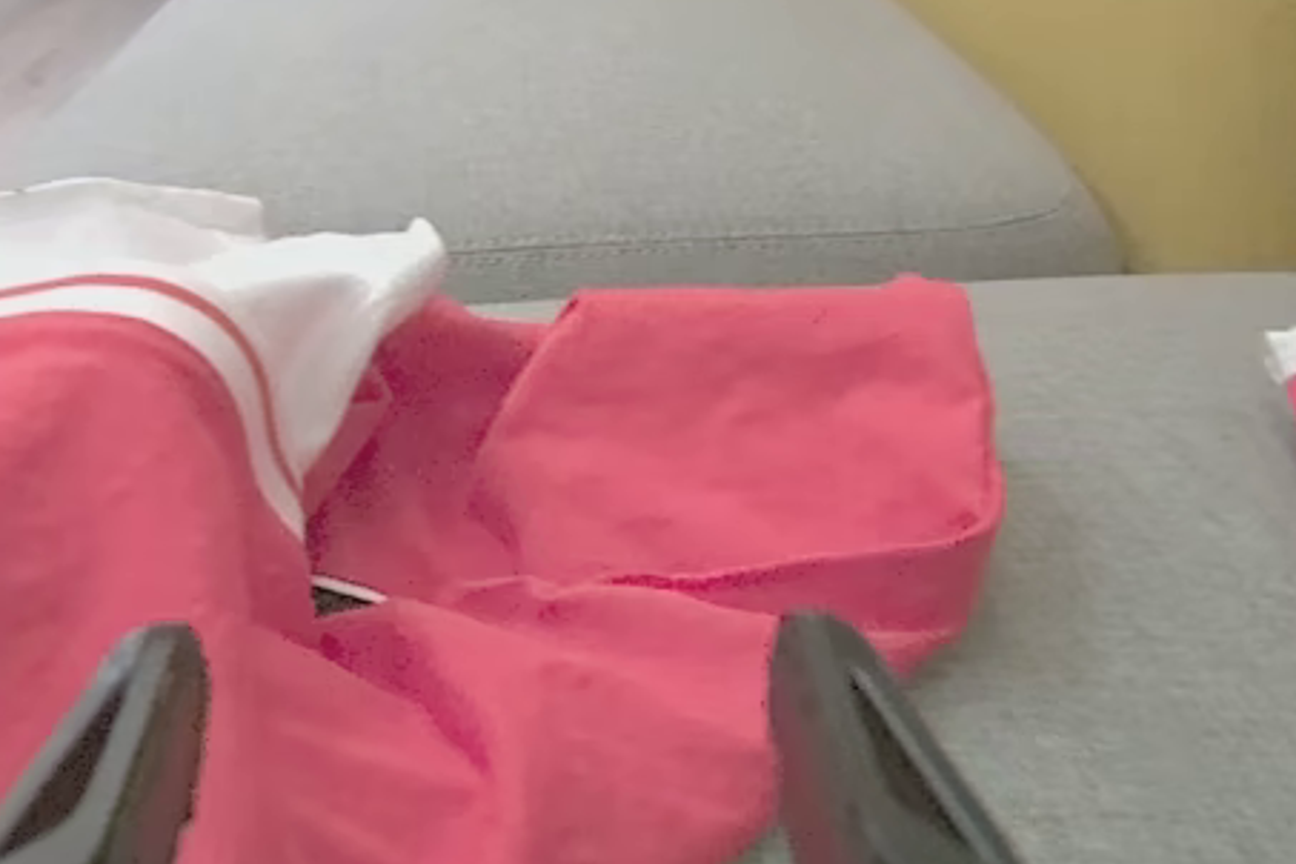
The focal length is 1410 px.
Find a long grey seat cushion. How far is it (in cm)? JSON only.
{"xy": [570, 61], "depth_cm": 71.9}
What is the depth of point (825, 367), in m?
0.284
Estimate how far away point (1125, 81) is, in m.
0.650
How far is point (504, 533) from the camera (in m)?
0.281
